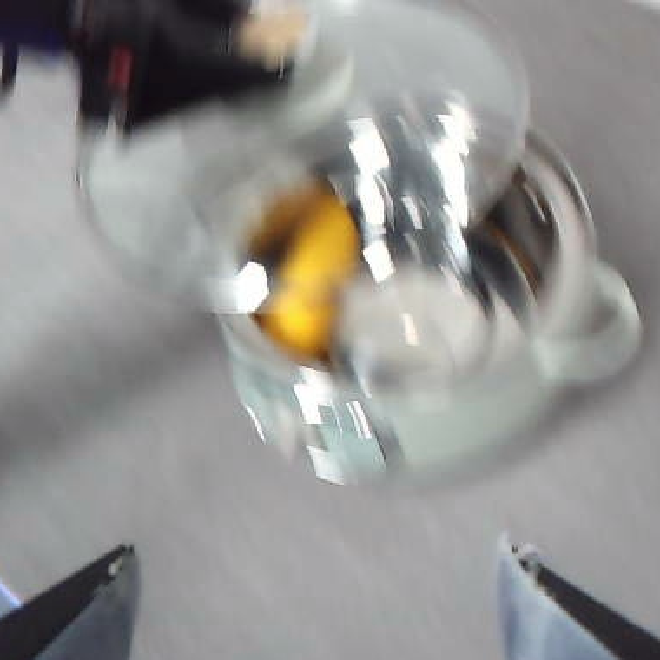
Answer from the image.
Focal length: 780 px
wrist camera vertical offset from the gripper's centerline to the lid
Use centimetres. A rough figure will do.
=> 6 centimeters up in the wrist view.
Would the gripper still be short of the lid after advancing 100 centimeters in the direction it points?
=> No.
Where does the lid sit laterally compared with the fingertips? Use centimetres. A rough figure will do.
=> Maybe 4 centimeters right.
